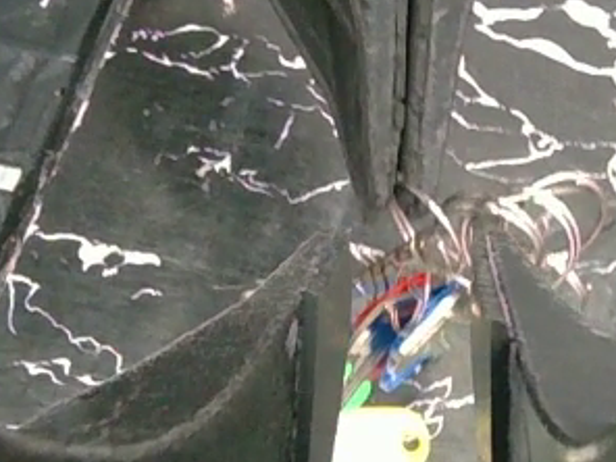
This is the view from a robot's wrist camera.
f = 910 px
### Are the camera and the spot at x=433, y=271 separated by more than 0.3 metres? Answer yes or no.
no

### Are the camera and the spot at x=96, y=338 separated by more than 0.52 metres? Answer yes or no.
no

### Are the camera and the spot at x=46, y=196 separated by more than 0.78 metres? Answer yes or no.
no

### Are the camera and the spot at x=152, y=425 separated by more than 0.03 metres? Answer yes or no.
yes

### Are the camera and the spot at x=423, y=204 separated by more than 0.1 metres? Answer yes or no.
yes

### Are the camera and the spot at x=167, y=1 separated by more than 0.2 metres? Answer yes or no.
yes

